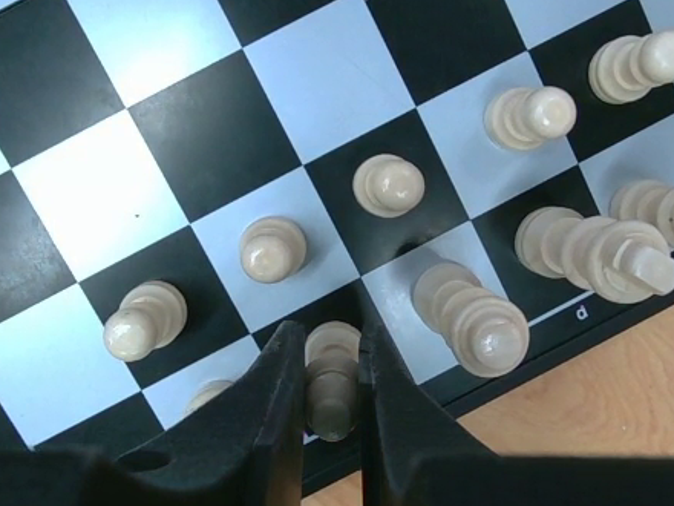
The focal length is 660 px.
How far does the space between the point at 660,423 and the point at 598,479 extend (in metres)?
0.187

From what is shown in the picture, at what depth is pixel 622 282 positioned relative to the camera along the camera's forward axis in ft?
0.400

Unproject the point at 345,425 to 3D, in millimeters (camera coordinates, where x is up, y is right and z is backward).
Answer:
(-32, 2, -124)

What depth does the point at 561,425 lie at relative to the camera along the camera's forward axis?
7.59 inches

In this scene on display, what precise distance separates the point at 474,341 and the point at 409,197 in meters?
0.035

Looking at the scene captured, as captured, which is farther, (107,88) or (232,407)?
(107,88)

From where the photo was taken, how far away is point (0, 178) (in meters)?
0.162

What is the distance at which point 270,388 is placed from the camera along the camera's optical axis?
4.03 inches

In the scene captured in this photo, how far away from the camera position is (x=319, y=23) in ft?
0.524

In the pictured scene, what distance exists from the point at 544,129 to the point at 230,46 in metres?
0.076

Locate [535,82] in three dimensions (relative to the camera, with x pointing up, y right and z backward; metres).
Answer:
(0.043, 0.050, -0.164)

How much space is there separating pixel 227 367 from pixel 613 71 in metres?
0.120

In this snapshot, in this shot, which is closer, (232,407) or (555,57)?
(232,407)

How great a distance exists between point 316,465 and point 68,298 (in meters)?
0.077

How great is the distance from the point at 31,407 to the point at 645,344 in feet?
0.560

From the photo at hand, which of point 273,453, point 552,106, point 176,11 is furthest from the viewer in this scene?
point 176,11

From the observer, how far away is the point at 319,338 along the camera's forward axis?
165 mm

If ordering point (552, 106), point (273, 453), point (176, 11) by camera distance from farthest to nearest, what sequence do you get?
1. point (176, 11)
2. point (552, 106)
3. point (273, 453)

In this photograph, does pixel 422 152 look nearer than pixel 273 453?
No

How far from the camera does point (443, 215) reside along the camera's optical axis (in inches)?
6.56

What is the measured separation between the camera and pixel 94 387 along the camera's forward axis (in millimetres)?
169

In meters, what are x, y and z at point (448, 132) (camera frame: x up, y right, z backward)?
(0.030, 0.028, -0.164)

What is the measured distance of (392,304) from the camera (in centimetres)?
16.9
